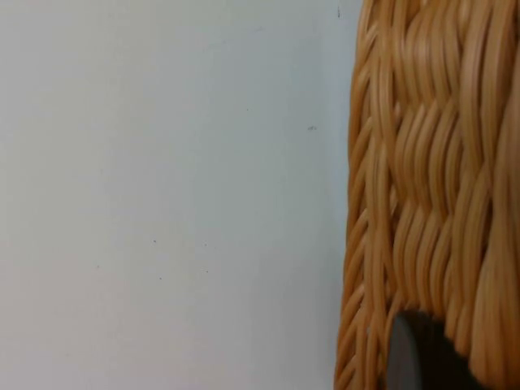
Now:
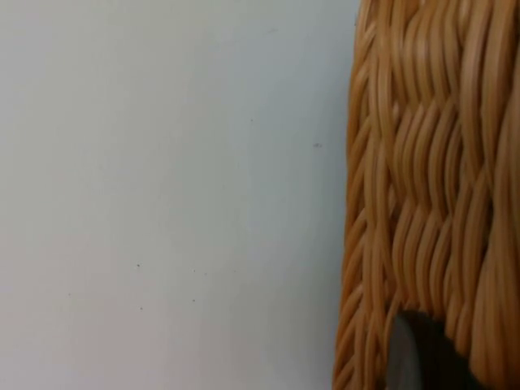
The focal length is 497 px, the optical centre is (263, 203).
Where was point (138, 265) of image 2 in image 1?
[156, 240]
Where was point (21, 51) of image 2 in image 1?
[43, 64]
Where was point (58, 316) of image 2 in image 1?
[91, 285]
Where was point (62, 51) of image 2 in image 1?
[76, 61]
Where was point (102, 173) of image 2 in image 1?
[118, 162]
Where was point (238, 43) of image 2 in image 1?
[230, 41]
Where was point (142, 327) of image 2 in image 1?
[163, 294]
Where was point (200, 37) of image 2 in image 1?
[195, 39]
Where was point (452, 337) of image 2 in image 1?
on the gripper
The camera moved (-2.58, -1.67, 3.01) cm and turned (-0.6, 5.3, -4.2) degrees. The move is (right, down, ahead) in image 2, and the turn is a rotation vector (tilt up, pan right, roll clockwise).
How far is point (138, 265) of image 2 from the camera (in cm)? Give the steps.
Same point in image 1: (156, 240)
Lens distortion: small
Without the rotation = (156, 240) rotated by (0.6, -5.3, 4.2) degrees = (105, 226)
Disparity in y = 226 - 265 = -39 px
Pixels from centre = 226 - 203 = 23 px
Depth = (focal length * move down - pixels from centre * move ahead) / disparity = (497 * (-1.67) - 23 * 3.01) / (-39) = (-829.99 - 69.23) / (-39) = -899.22 / (-39) = 23.1 cm
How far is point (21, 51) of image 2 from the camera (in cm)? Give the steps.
Same point in image 1: (43, 64)
Lens distortion: small
Without the rotation = (43, 64) rotated by (0.6, -5.3, 4.2) degrees = (-4, 34)
Disparity in x = -4 - 21 = -25 px
Pixels from centre = -4 - 263 = -267 px
Depth = (focal length * move right - pixels from centre * move ahead) / disparity = (497 * (-2.58) - (-267) * 3.01) / (-25) = (-1282.26 - (-803.67)) / (-25) = -478.59 / (-25) = 19.1 cm
